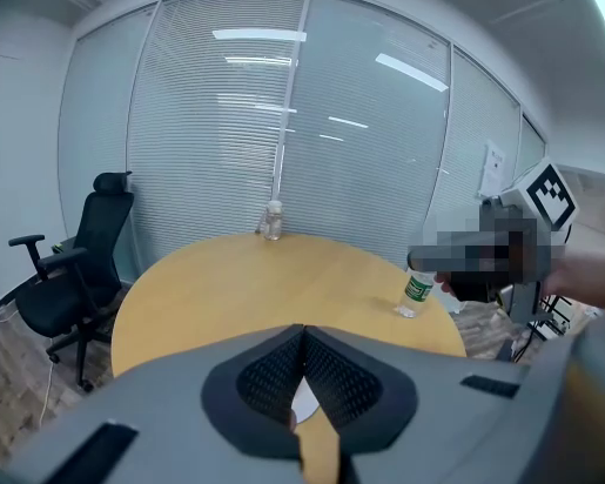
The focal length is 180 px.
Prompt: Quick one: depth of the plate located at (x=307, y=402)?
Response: The camera is 0.21 metres from the plate located at (x=307, y=402).

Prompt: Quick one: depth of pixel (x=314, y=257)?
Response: The camera is 0.70 metres from pixel (x=314, y=257).

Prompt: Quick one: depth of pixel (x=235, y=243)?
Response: The camera is 0.72 metres from pixel (x=235, y=243).

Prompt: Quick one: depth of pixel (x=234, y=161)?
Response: The camera is 0.91 metres from pixel (x=234, y=161).

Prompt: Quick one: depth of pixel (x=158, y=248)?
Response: The camera is 1.05 metres from pixel (x=158, y=248).

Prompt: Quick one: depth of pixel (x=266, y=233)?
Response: The camera is 0.82 metres from pixel (x=266, y=233).

